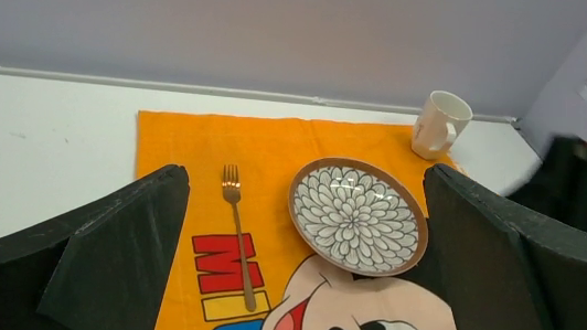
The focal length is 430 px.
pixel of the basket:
No basket in view.
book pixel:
Not visible.
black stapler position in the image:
Not in frame.
